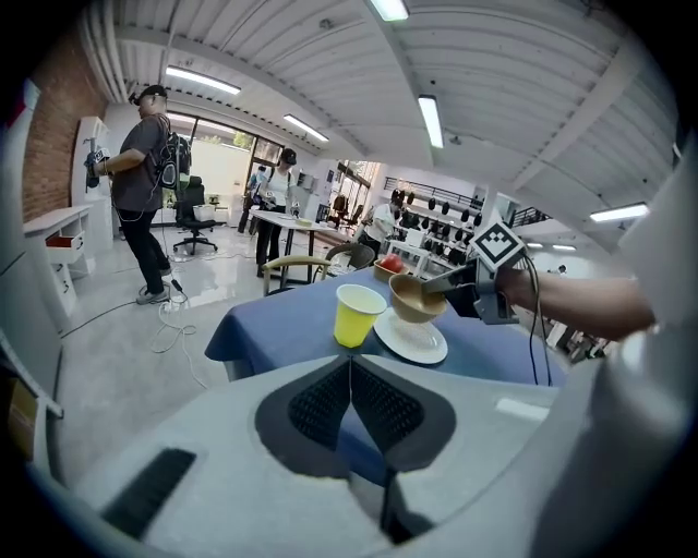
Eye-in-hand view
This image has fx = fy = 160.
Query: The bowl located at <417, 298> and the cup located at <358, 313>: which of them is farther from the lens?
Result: The bowl
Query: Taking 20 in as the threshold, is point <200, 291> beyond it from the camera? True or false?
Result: True
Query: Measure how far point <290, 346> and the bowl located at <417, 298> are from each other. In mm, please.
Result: Approx. 248 mm
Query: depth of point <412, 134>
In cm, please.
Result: Approx. 256.0 cm
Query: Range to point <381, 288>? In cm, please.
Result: Approx. 49.6 cm
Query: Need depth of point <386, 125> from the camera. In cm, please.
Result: Approx. 245.5 cm
